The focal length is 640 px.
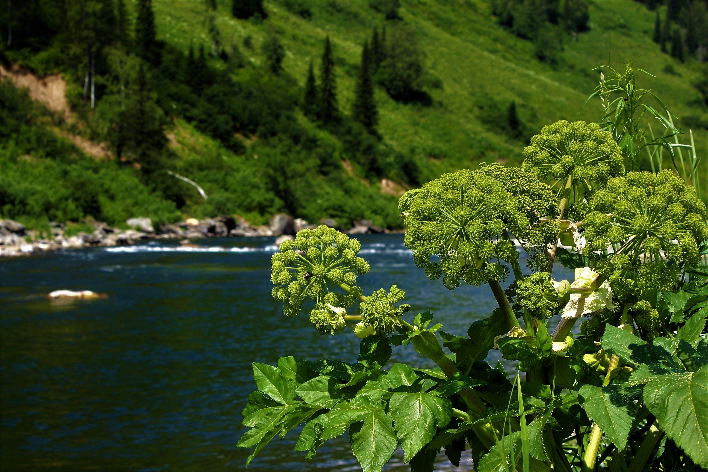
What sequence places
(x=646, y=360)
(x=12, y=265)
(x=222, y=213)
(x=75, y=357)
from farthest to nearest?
(x=222, y=213), (x=12, y=265), (x=75, y=357), (x=646, y=360)

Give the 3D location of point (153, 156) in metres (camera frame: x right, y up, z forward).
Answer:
(-22.01, 8.79, 69.94)

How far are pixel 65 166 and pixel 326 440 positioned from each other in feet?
216

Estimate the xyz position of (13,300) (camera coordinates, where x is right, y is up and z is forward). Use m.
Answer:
(-12.83, -2.43, 23.97)

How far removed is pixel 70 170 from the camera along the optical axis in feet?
200

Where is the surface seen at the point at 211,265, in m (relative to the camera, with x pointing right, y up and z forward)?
(-8.15, -1.70, 36.38)

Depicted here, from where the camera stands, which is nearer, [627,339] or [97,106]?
[627,339]

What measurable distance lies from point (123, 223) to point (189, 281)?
29.1 meters

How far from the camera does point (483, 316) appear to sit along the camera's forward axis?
67.4 feet

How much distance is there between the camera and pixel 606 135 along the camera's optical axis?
2184 millimetres

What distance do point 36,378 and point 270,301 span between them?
453 inches

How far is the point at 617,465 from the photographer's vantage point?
2100mm

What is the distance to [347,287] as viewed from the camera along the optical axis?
212 centimetres

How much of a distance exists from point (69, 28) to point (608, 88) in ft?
283

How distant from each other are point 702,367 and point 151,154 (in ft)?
239

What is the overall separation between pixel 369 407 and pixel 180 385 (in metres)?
12.9

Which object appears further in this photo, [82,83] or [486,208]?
[82,83]

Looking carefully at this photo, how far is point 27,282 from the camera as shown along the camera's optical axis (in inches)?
1121

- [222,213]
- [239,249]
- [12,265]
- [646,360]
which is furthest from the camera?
[222,213]

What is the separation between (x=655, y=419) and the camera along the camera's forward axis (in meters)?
2.16

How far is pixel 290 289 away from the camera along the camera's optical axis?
7.00 ft

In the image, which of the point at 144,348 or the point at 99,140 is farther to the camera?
the point at 99,140

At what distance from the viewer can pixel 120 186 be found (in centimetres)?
6284
